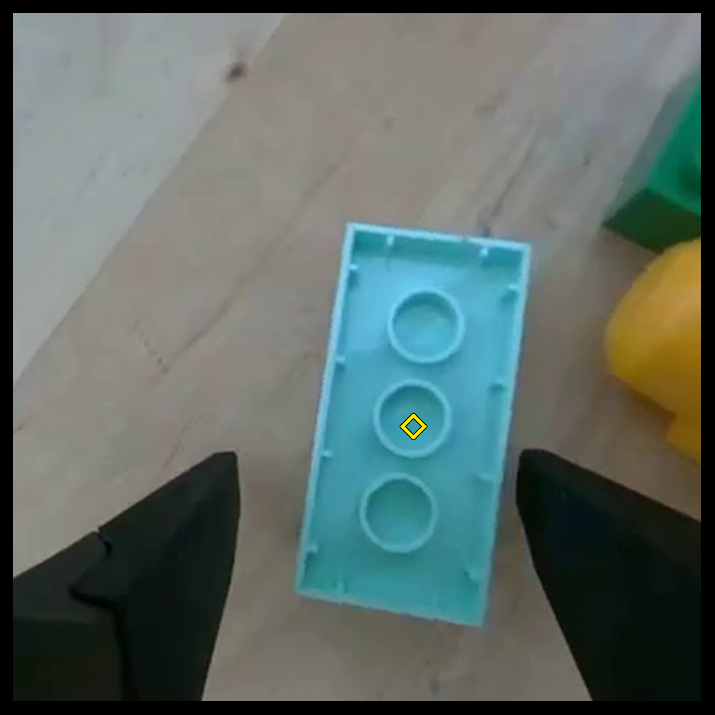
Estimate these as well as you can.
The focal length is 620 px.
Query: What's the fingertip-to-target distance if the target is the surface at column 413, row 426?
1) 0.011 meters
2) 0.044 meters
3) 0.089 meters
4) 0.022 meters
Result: 1)
